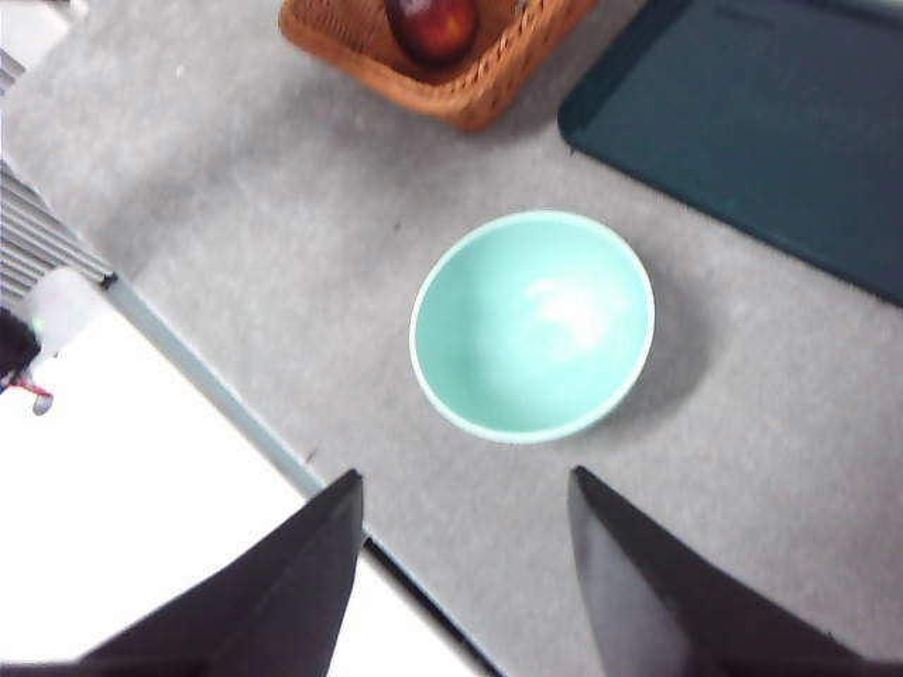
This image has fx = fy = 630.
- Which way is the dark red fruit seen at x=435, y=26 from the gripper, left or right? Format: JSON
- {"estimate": "left"}
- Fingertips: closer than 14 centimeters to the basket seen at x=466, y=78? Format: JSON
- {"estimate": false}
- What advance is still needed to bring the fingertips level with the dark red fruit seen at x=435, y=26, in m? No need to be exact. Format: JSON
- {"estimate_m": 0.36}
